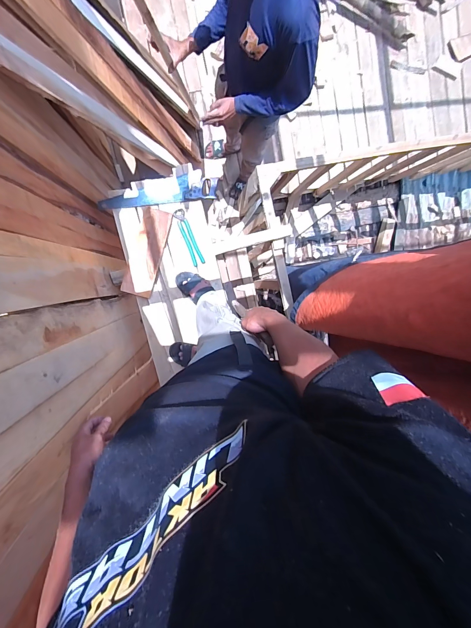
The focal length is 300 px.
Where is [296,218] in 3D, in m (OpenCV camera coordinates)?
(0.490, -0.768, 2.447)

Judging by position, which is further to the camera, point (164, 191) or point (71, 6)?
point (164, 191)

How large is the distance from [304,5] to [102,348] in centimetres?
116.0

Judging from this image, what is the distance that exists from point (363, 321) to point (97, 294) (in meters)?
0.91

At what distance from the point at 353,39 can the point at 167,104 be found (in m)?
1.46

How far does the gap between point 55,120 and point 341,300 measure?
1.23 metres

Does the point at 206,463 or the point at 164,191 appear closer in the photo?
the point at 206,463

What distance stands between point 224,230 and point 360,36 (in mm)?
1608

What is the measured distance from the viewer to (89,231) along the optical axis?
122.4 cm

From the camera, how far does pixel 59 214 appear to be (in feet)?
3.22

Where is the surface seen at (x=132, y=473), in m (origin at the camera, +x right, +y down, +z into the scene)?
(-0.101, 0.156, 0.298)

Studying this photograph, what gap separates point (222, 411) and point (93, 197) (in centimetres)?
128.6

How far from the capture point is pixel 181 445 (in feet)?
0.97

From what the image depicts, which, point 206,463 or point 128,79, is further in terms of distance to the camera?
point 128,79

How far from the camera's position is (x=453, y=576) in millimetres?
144

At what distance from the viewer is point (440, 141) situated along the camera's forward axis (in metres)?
1.47

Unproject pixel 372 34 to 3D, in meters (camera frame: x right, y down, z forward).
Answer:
(0.933, -1.911, 2.077)

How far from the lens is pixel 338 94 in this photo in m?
2.13

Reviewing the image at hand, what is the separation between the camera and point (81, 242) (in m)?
1.10

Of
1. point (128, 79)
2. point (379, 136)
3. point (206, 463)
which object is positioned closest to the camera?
point (206, 463)

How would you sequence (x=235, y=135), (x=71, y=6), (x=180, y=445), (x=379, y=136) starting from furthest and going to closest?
(x=379, y=136), (x=235, y=135), (x=71, y=6), (x=180, y=445)

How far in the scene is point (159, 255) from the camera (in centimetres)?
128.0

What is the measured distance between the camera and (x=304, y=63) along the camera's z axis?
92.1 centimetres
